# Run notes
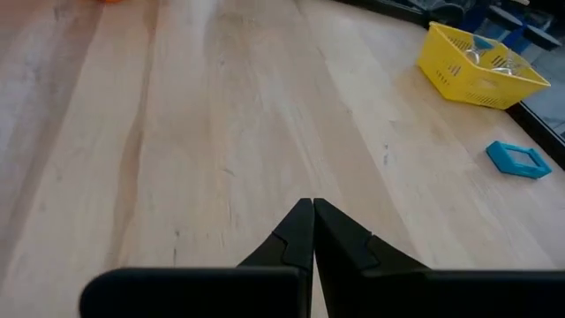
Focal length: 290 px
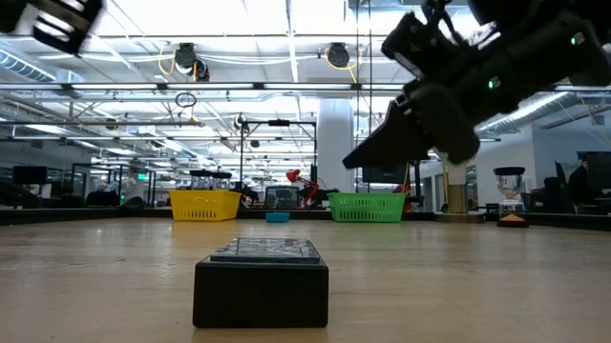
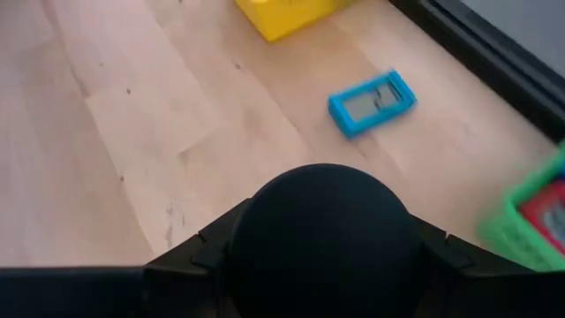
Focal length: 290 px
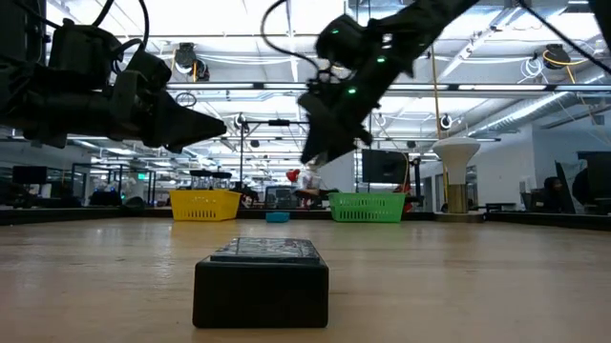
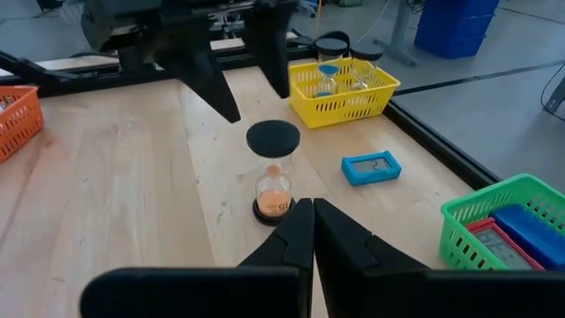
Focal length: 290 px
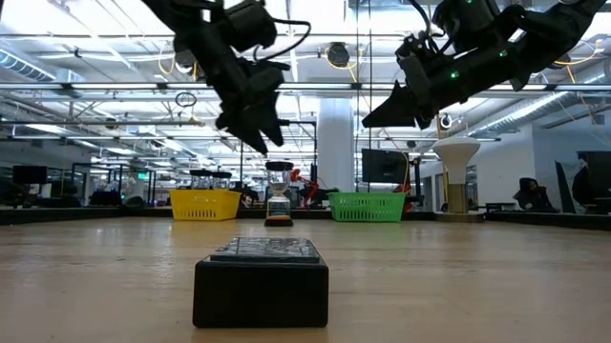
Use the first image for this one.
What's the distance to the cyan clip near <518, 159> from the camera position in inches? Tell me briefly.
The camera is 12.7 inches from the cyan clip near <518, 159>.
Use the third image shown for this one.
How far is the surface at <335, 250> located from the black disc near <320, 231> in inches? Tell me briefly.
Roughly 0.2 inches in a straight line.
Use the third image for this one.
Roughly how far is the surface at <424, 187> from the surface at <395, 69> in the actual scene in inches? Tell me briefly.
My estimate is 4.3 inches.
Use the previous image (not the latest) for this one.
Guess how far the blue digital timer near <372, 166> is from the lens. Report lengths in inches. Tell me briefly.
It's 13.7 inches away.
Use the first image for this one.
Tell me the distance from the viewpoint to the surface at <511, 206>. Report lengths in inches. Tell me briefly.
Approximately 11.1 inches.
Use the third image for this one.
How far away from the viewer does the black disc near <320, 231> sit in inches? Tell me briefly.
The black disc near <320, 231> sits about 2.8 inches away.
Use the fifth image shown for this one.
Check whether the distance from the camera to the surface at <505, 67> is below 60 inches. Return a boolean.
False
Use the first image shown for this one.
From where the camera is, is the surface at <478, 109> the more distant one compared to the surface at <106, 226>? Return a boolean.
True
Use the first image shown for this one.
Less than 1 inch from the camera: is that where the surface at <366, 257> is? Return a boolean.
False
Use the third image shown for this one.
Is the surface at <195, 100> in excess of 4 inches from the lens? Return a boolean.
True
